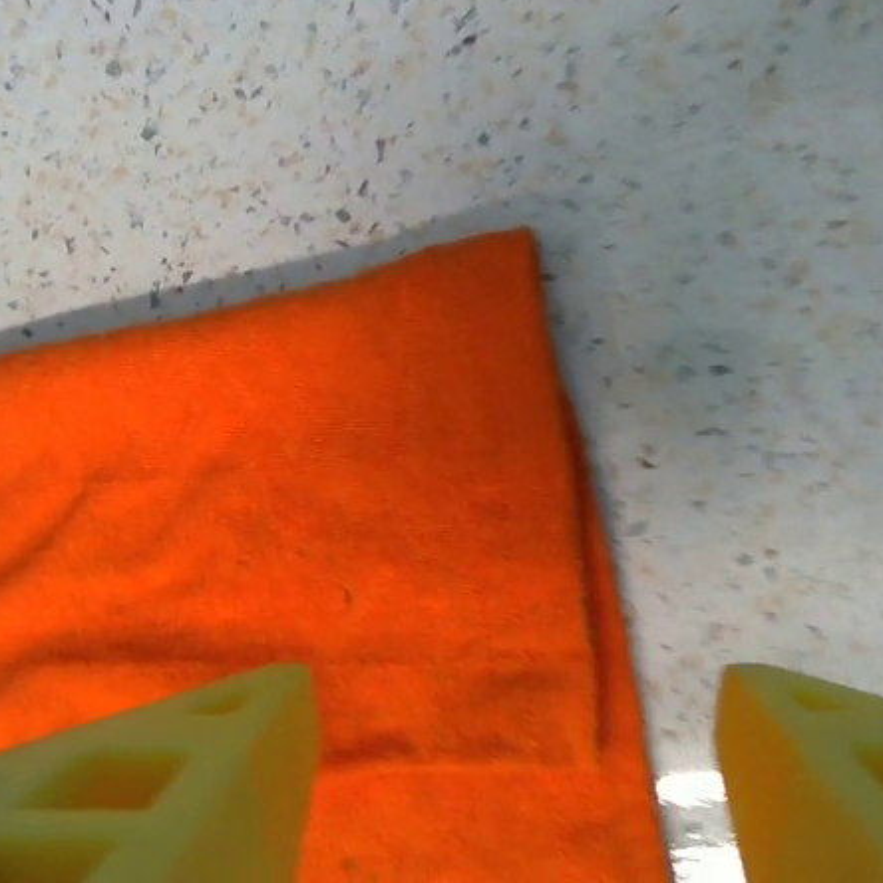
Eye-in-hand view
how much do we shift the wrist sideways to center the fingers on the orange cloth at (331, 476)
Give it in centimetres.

left 3.7 centimetres

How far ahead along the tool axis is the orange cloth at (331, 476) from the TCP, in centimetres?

7.1 centimetres

